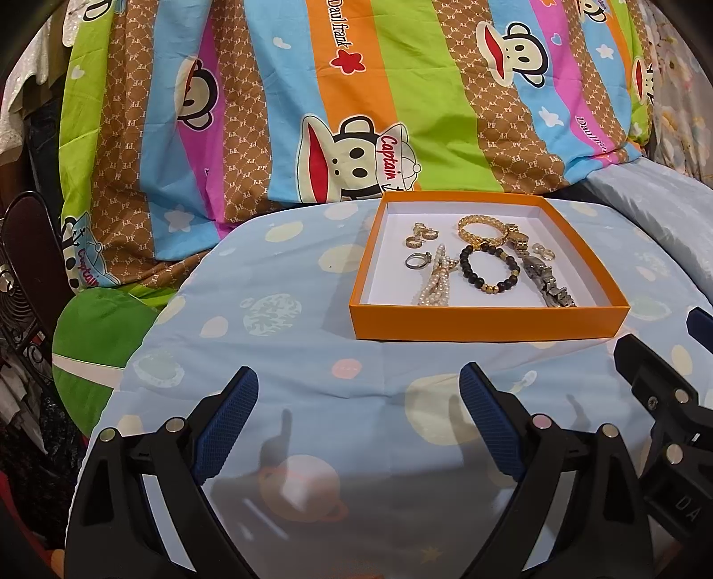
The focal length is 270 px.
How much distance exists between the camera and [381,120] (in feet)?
1.37

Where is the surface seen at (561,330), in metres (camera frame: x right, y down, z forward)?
(0.137, 0.027, 0.144)

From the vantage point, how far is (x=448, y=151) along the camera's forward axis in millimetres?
431

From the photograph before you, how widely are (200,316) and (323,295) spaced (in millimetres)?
122

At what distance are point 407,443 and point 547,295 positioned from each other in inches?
6.24

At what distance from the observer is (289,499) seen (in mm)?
107

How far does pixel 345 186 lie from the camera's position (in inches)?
17.03

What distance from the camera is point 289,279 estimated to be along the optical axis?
0.26 m

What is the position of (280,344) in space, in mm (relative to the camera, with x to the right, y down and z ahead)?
(-56, 40, 193)

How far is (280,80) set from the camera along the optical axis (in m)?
0.37

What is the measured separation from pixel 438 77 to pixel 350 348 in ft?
1.70

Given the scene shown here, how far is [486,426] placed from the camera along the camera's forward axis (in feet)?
0.25

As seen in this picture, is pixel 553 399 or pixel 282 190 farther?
pixel 282 190

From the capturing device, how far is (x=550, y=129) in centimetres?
38.4

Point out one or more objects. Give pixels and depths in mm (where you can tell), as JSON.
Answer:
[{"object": "pearl strand", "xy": [435, 280]}, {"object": "orange box", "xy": [485, 320], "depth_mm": 152}, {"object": "gold chain bracelet", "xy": [484, 226]}, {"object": "striped cartoon-monkey sheet", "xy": [312, 112], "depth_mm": 392}, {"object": "black bead bracelet", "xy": [487, 267]}, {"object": "silver watch", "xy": [546, 279], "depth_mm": 184}]

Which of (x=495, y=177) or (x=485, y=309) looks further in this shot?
(x=495, y=177)

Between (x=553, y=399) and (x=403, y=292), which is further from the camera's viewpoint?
(x=403, y=292)

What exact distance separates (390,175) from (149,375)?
1.470 feet
